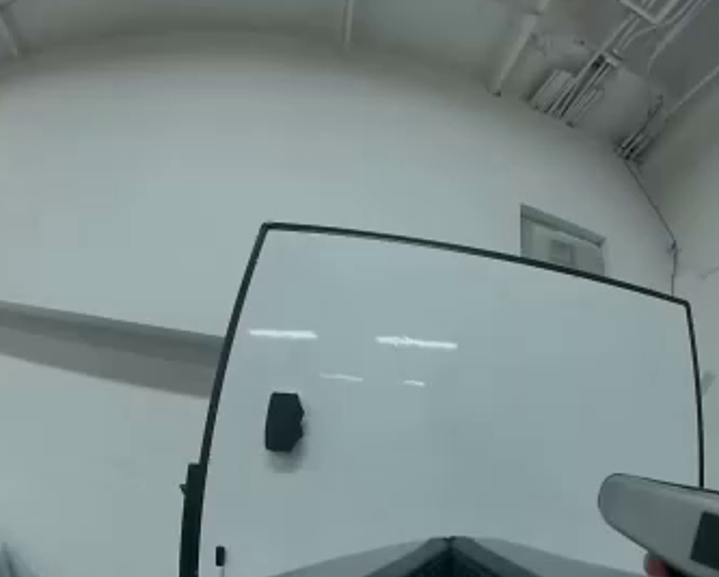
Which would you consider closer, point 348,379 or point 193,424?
point 348,379

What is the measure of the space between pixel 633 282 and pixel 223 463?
167.3 cm

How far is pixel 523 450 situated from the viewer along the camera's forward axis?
0.54m

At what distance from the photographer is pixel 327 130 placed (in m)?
1.33

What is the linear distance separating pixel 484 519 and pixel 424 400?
274 mm

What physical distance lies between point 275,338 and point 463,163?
106.7 centimetres

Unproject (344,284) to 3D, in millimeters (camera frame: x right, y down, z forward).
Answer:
(-34, -10, 761)

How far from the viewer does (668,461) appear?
1.544ft

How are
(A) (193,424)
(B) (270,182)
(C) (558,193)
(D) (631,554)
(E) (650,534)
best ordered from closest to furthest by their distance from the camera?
(E) (650,534), (D) (631,554), (A) (193,424), (B) (270,182), (C) (558,193)

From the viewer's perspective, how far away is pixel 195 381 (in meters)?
1.05

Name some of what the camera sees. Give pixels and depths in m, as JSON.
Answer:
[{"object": "whiteboard", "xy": [480, 420], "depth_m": 0.585}, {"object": "eraser", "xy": [281, 424], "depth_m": 0.593}]

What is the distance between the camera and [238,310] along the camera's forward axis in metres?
0.76

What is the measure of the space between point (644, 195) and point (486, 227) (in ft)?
4.13

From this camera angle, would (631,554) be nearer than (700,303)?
Yes

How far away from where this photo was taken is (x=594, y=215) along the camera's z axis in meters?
1.33

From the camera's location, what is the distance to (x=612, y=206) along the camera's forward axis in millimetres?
1392

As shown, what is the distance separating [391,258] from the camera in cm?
78.3

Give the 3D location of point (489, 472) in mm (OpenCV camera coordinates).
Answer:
(243, 357, 532)
